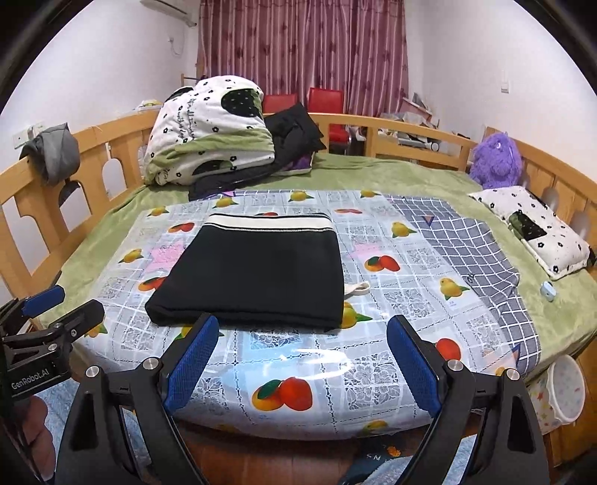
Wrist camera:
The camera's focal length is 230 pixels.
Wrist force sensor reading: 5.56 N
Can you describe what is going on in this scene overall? A bedroom is seen through a wide lens, with a bed that has a wooden frame and a green sheet. A folded black garment lies on a shiny fruit-patterned covering in the middle, with bedding and a purple plush item around it. Black gripper arms with blue pads reach in from the bottom, and patterned curtains hang at the back.
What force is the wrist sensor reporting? The wrist sensor is reporting a force of 5.56 N.
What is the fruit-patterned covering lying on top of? The bed with the green sheet
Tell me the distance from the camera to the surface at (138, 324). 32.7 centimeters
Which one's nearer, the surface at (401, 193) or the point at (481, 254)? the point at (481, 254)
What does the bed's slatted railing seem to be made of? Light-coloured wood
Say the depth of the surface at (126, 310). 34.5 centimeters
